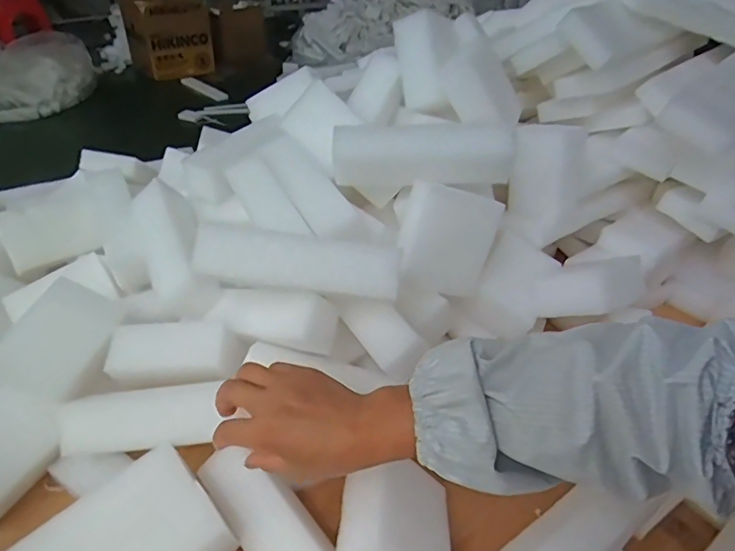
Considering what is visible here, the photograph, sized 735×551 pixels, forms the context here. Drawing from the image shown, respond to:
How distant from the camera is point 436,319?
0.62m

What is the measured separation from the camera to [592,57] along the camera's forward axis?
2.078ft

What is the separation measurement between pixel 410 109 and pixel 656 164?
0.36 m

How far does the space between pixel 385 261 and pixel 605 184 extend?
396 millimetres

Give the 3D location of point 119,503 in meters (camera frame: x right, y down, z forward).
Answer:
(-0.206, 0.190, 0.421)

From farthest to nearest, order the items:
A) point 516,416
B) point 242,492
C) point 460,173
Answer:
1. point 460,173
2. point 242,492
3. point 516,416

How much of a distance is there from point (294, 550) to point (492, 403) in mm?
207

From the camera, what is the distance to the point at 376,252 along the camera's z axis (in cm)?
48.4

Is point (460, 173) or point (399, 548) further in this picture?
point (460, 173)

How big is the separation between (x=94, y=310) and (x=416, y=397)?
1.216 feet

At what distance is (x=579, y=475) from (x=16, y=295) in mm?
634

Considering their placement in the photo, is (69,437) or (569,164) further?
(569,164)

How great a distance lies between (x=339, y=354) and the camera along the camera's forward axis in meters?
0.52

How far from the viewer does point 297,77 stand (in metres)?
0.77

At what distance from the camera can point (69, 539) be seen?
39.9cm

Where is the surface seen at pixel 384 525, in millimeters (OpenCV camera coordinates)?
(13, 192, 390)

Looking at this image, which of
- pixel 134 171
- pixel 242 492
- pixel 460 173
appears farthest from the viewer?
pixel 134 171

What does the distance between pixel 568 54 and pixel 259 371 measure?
555 mm

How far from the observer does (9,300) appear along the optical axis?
0.60 metres

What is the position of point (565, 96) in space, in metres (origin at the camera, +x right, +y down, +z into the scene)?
(0.284, -0.257, 0.728)

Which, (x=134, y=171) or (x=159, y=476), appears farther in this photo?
(x=134, y=171)

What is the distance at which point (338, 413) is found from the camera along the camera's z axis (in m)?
0.36

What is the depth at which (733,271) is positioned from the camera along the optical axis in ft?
2.25
